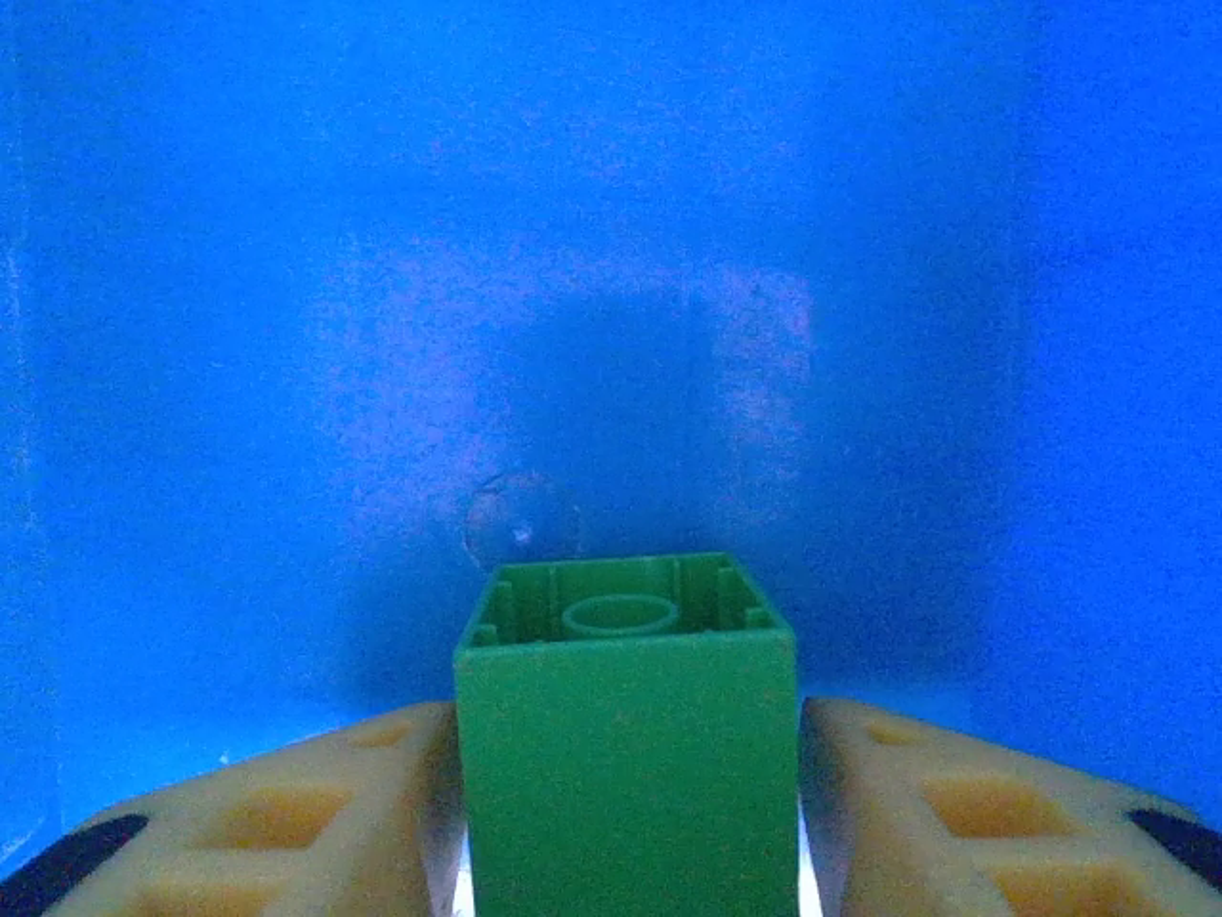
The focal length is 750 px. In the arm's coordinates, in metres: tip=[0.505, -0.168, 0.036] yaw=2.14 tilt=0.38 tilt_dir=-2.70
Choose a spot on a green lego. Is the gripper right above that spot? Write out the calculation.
Green lego: pixel (625, 763)
Where the gripper would land: (630, 741)
Gap right in the image ≈ -0.002 m
Gap up in the image ≈ 0.008 m, after correcting for the viewing angle (in raw pixels, the point is below the landing spot)
Image right, in the arm's axes = (cos(yaw), sin(yaw)) = (cos(2.14), sin(2.14)) = (-0.539, 0.842)
Image up, in the arm's axes = (-sin(yaw), cos(yaw)) = (-0.842, -0.539)
Move = gap right × image right + gap up × image up = -0.002 × (-0.539, 0.842) + 0.008 × (-0.842, -0.539) = (-0.006, -0.006) m
New position = tip + move = (0.505, -0.168) + (-0.006, -0.006) = (0.499, -0.174) m
Distance to move = √((-0.006)² + (-0.006)²) = 0.008 m
Lined up (within 0.02 m)? 0.008 < 0.02, so yes
